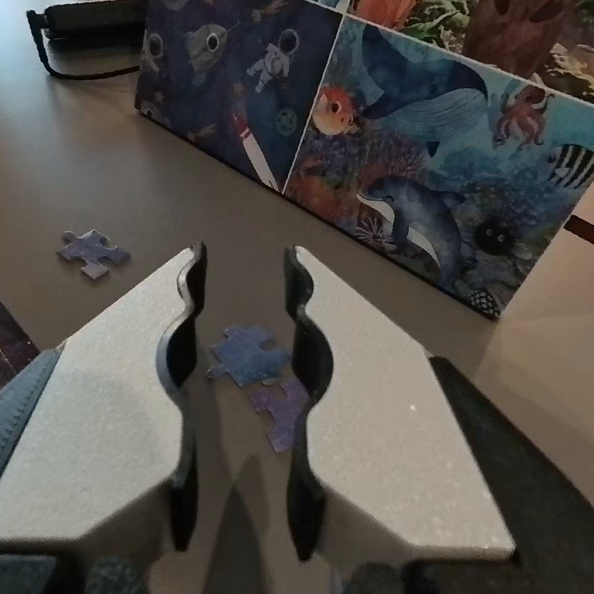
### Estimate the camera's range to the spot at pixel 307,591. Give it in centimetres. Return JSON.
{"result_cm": 18.7}

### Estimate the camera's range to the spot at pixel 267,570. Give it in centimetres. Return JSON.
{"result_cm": 19.0}

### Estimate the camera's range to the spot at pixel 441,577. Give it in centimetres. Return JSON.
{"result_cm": 6.2}

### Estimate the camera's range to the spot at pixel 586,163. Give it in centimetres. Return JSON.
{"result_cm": 24.6}

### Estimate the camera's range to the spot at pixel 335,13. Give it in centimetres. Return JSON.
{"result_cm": 28.6}

